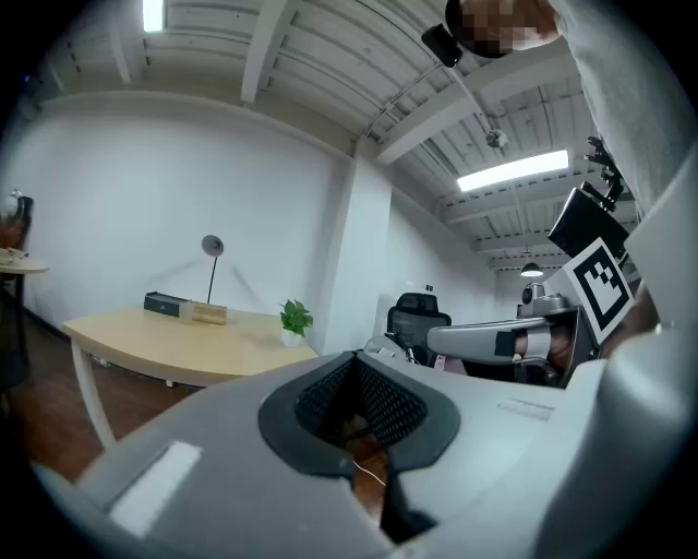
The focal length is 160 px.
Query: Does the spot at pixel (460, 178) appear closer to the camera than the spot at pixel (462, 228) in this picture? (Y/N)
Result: Y
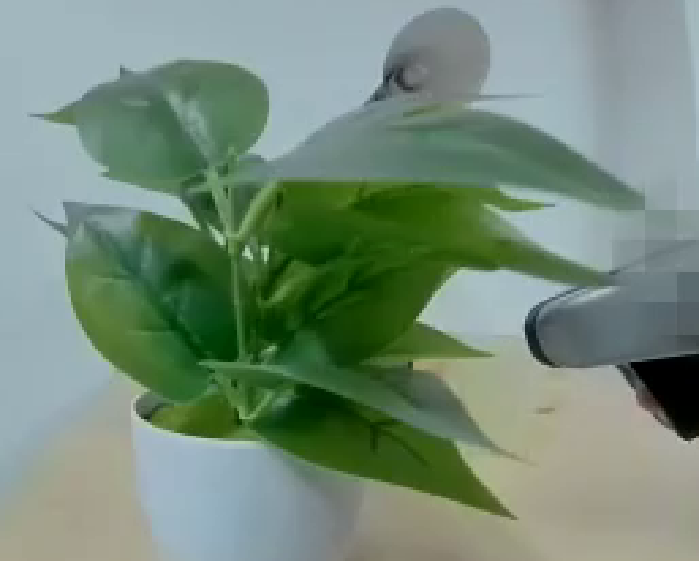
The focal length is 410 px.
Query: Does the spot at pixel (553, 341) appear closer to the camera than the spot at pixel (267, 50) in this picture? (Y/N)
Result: Y
